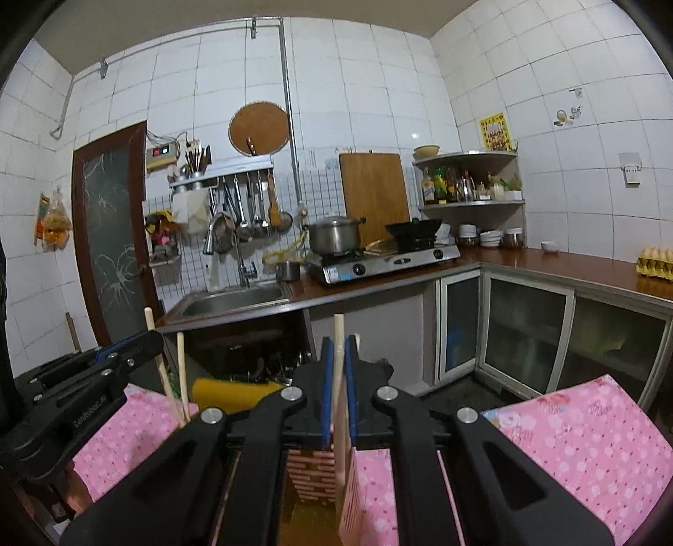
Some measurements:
What distance is the spot at pixel (234, 146) from the camera at?
1: 4.2 feet
2: 8.5 feet
1
What distance is the spot at pixel (496, 198) from the camera at?
1: 4.4 feet
2: 2.5 feet
3: 7.8 feet
1
What distance is the spot at pixel (114, 273) from the camera at?
1: 2.3 feet
2: 3.9 feet
2
What distance is the spot at pixel (385, 55) from the camera at?
1: 2.8 feet
2: 4.7 feet
2
What distance is the spot at pixel (397, 266) from the camera at?
1: 2.3 feet
2: 3.6 feet
2
What distance is the spot at pixel (242, 151) from the camera at?
1: 6.5 feet
2: 2.8 feet
3: 4.2 feet
4: 1.8 feet
3
depth of the spot at pixel (295, 143)
1: 12.9 feet
2: 7.6 feet
3: 4.5 feet
3
Kindly provide the distance between the spot at pixel (397, 266) and the spot at pixel (385, 55).
1: 2.7 feet
2: 23.6 feet
3: 11.5 feet
4: 5.6 feet
4
